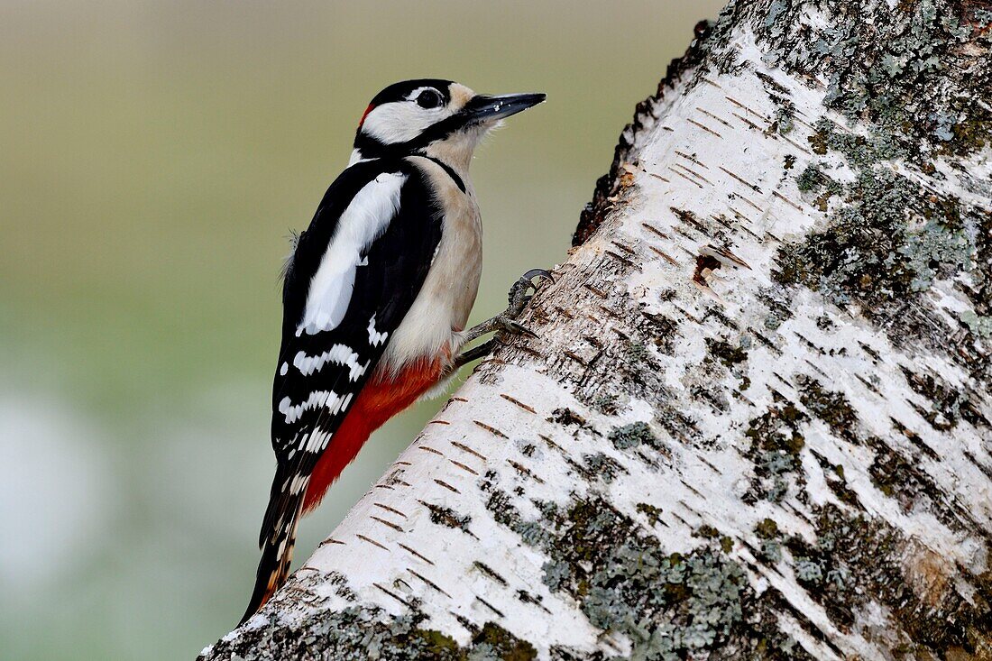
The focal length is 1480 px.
range to the great spotted woodpecker at <380, 294> (m): 0.511
